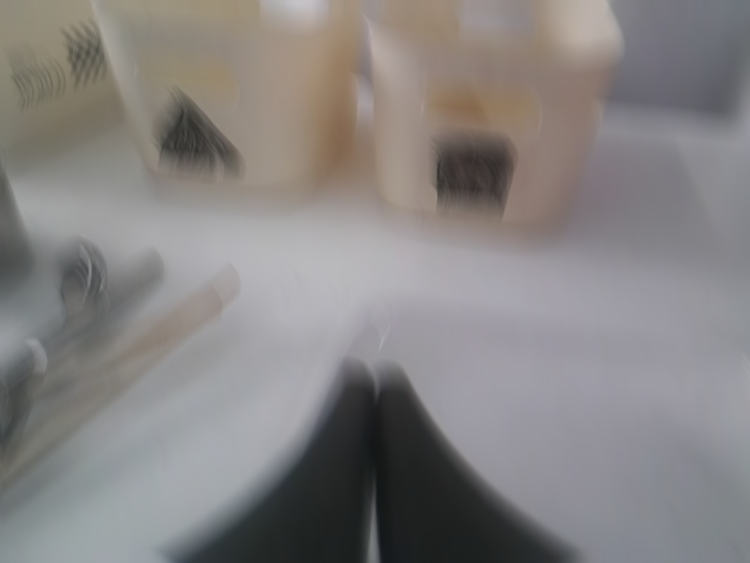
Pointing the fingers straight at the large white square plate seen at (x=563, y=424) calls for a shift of 10.7 cm right and 12.6 cm down.
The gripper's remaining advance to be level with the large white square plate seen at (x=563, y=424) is 16.5 cm.
